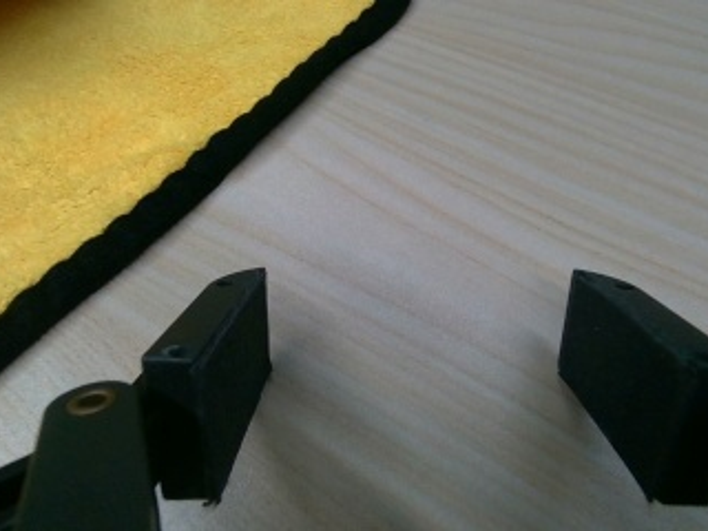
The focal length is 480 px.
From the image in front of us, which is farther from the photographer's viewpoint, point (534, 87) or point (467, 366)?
point (534, 87)

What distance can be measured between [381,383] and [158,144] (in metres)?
0.093

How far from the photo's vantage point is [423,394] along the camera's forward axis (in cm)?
10.2

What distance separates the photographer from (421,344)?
0.108 meters

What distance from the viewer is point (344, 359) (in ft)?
0.349

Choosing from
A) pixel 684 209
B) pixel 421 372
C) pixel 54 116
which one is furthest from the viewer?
pixel 54 116

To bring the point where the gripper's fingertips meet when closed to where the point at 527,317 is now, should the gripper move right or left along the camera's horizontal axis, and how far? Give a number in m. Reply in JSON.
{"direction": "right", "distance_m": 0.028}

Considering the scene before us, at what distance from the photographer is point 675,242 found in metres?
0.119

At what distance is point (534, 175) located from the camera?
132 millimetres

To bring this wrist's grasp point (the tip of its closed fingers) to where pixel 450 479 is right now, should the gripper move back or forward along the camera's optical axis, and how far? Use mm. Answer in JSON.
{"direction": "back", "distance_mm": 19}

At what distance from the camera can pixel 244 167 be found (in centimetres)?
13.6

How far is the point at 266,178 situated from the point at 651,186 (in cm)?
10.6

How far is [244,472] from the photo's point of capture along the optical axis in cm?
9.5

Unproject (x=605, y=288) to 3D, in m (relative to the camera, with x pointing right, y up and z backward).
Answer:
(0.044, -0.004, -0.082)

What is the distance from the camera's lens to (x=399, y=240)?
12.2 centimetres

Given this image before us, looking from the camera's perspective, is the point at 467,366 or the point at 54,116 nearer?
the point at 467,366

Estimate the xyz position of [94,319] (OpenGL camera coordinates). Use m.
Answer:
(-0.060, -0.013, -0.113)

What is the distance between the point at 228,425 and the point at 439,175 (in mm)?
91

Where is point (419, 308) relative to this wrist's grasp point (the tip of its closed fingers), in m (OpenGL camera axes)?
(0.003, -0.002, 0.000)

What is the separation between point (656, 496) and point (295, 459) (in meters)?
0.062

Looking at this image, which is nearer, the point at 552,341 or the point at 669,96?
the point at 552,341

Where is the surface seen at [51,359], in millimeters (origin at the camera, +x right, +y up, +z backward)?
(-67, -21, -108)

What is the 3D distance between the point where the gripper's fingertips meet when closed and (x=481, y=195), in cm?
3.9

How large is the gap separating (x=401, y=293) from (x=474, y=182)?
40 mm

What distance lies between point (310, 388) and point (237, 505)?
0.026 metres

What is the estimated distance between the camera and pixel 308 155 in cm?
13.8

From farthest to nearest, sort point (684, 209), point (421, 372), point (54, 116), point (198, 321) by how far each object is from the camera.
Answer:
point (54, 116) > point (684, 209) > point (421, 372) > point (198, 321)
